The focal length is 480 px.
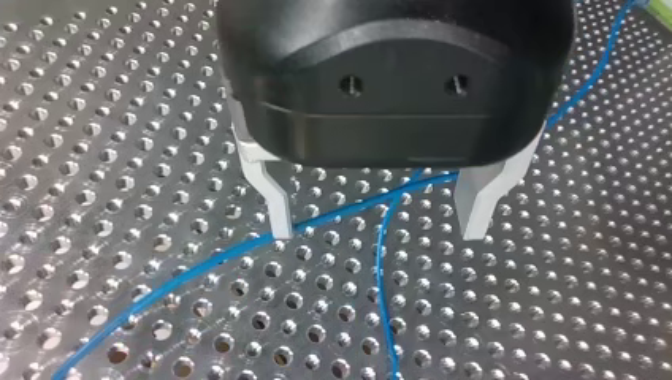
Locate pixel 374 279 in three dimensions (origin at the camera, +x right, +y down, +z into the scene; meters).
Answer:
(0.019, 0.041, 0.267)

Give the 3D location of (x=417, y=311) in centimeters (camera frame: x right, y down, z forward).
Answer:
(4.2, 5.8, 26.4)

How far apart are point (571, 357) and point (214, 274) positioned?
0.204 metres

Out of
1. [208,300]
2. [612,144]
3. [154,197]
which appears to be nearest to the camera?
[208,300]

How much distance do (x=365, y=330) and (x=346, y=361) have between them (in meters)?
0.020

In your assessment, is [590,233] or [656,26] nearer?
[590,233]

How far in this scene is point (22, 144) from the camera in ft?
0.819

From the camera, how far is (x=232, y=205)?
0.874ft

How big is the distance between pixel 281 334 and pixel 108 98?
0.172 m

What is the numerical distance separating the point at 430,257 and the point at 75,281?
0.186m

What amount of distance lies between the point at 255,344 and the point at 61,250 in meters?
0.101

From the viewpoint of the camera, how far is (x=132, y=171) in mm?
259

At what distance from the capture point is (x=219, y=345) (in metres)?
0.226

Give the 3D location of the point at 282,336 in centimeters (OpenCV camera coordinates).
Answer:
(-2.8, 6.4, 23.4)

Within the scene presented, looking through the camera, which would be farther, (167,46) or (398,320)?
(167,46)

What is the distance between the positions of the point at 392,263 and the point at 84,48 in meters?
0.229

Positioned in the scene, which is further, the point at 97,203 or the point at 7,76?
the point at 7,76

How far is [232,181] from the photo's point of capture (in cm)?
27.5

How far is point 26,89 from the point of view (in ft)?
0.889

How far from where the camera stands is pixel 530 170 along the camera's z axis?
13.91 inches

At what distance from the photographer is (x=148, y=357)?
213 millimetres

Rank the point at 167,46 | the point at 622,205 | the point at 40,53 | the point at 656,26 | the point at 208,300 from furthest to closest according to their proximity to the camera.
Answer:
1. the point at 656,26
2. the point at 622,205
3. the point at 167,46
4. the point at 40,53
5. the point at 208,300

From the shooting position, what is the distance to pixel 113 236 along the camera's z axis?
0.237 meters
